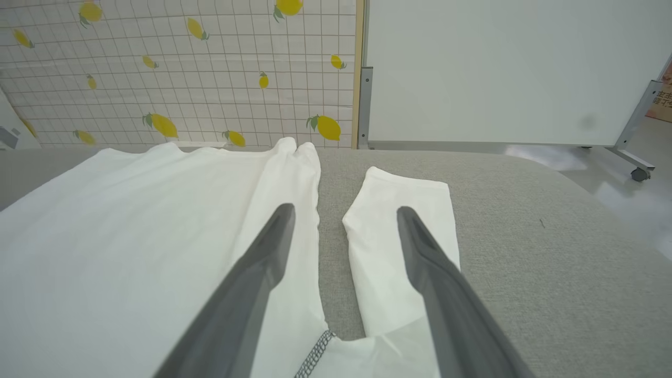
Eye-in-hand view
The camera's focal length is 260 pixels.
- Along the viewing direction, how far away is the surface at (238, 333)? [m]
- around 0.061m
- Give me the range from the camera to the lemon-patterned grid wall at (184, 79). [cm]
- around 82.2cm
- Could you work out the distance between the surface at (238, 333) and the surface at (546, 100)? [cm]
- around 130.3cm
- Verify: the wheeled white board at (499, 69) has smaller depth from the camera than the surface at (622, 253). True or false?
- false
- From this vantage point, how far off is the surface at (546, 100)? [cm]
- around 97.9cm
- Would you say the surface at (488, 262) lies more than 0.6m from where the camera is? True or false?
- false
